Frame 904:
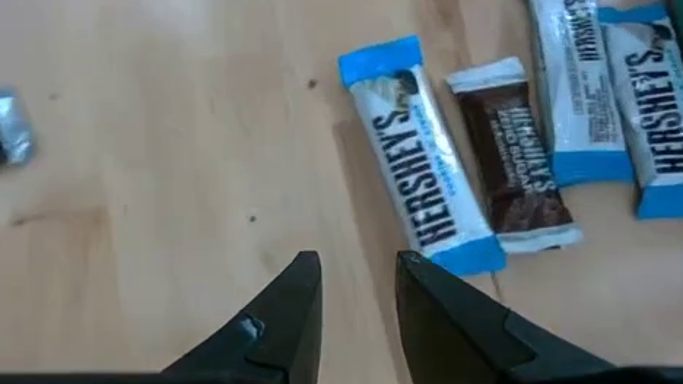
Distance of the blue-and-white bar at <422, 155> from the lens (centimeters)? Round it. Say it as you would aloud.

eighteen centimetres

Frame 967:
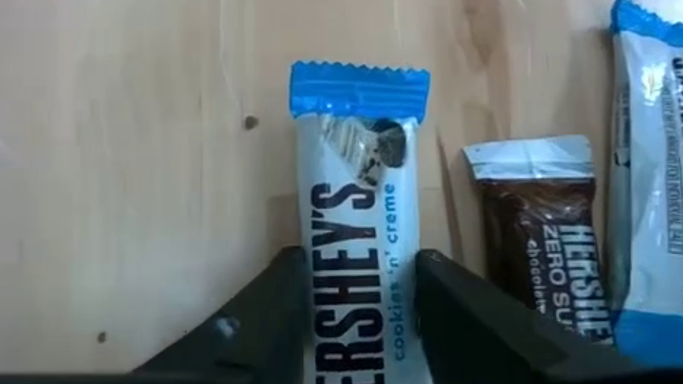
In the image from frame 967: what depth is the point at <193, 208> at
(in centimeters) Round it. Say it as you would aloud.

eight centimetres

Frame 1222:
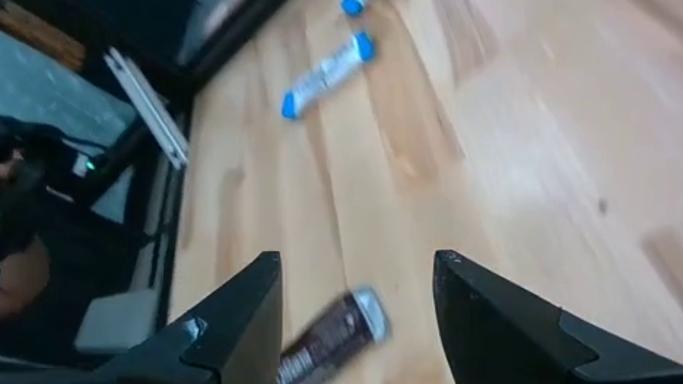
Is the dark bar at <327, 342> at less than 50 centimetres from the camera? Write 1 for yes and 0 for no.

1

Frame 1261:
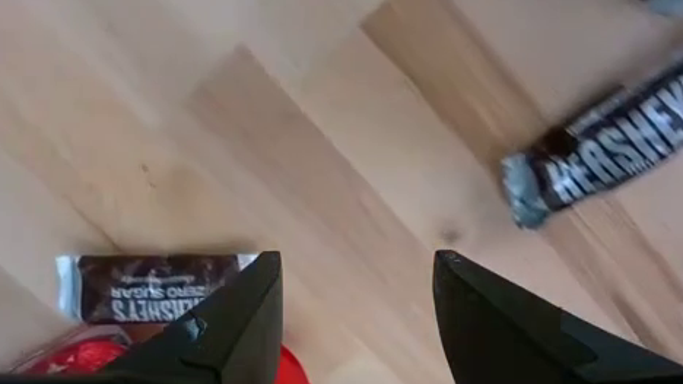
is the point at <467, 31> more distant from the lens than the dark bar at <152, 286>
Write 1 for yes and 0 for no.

0

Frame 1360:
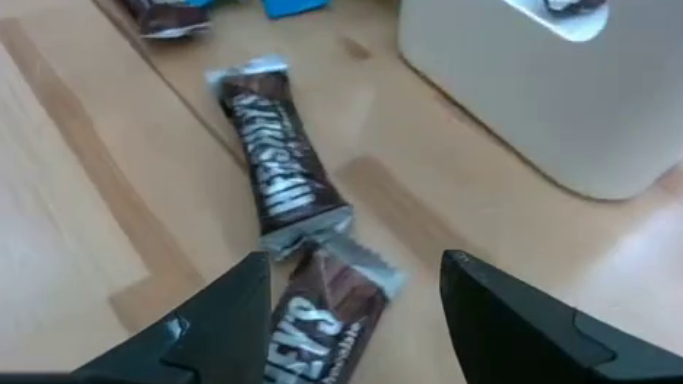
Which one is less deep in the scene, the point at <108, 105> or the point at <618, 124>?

the point at <618, 124>

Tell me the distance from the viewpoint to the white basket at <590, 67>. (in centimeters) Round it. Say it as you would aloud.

fifteen centimetres

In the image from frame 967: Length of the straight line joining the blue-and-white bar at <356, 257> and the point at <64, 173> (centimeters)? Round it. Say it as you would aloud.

five centimetres

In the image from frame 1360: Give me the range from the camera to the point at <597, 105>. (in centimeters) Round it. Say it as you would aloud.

fifteen centimetres

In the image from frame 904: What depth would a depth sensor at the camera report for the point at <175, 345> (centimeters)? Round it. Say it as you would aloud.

sixteen centimetres

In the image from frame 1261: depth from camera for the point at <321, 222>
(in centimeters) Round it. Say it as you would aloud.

seventeen centimetres

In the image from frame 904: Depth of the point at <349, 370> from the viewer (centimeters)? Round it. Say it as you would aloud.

sixteen centimetres

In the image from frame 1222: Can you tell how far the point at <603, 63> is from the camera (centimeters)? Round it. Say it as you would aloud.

twenty-one centimetres

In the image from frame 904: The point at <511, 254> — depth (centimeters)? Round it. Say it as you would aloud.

eighteen centimetres

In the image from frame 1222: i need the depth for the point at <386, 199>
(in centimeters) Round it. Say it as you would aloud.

twenty-seven centimetres

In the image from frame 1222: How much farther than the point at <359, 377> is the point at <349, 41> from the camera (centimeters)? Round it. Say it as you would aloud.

fifteen centimetres

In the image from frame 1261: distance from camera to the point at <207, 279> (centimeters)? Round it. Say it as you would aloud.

seventeen centimetres

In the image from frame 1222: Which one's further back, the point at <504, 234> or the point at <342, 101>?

the point at <342, 101>

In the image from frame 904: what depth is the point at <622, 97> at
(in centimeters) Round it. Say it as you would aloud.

nineteen centimetres

